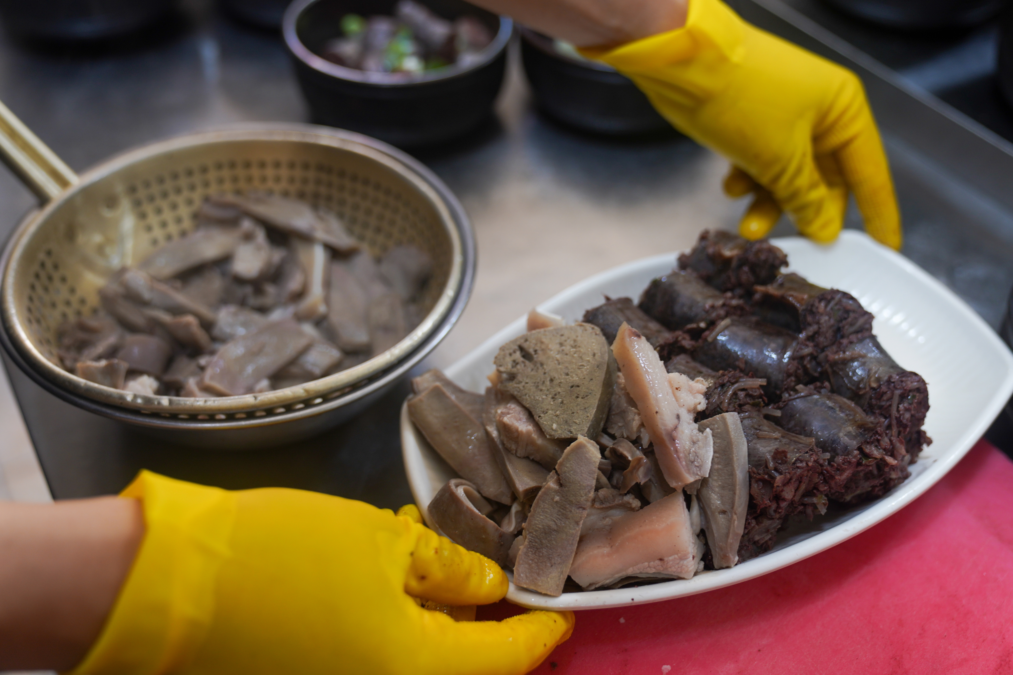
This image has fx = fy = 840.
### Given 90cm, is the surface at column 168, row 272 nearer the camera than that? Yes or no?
Yes

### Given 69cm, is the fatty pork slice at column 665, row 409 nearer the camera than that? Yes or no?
Yes

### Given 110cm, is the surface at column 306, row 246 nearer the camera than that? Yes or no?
Yes

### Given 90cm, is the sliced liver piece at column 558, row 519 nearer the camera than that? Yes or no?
Yes

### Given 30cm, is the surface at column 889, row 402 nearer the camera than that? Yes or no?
No

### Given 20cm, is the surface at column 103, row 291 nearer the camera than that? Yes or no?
No

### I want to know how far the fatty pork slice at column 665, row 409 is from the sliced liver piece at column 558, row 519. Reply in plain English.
My estimate is 7.0cm.

